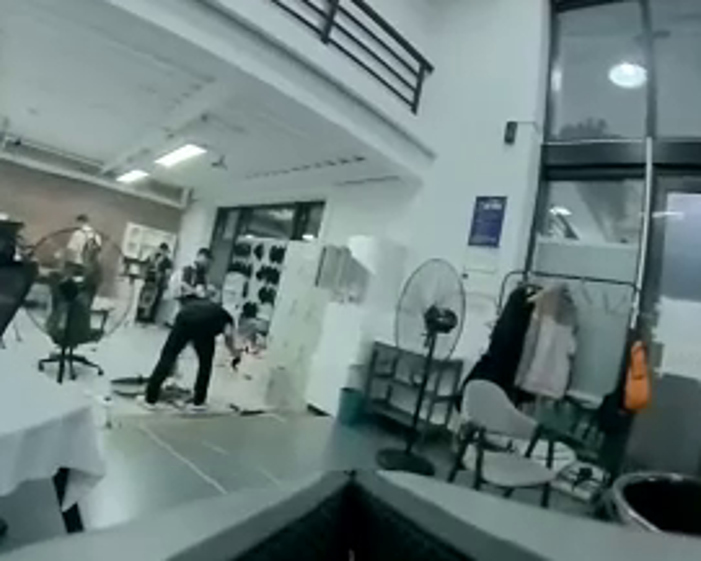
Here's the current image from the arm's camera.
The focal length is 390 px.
[request] The spot at pixel <466, 99> — depth? Report lengths in m.
[reply] The spot at pixel <466, 99> sits about 3.54 meters away.
[request] the camera and the spot at pixel <477, 301> less than 5.6 meters apart? Yes or no?
[reply] yes
[request] How much distance separates the camera from the spot at pixel <461, 179>? Report lengths in m.
[reply] Roughly 3.46 meters.
[request] Which is the more faraway one, the spot at pixel <503, 458> or the spot at pixel <327, 78>?
[reply] Looks like the spot at pixel <327, 78>.
[request] Can you tell how far the spot at pixel <653, 164> is from the camera? Report lengths in m.
[reply] Its depth is about 2.56 meters.
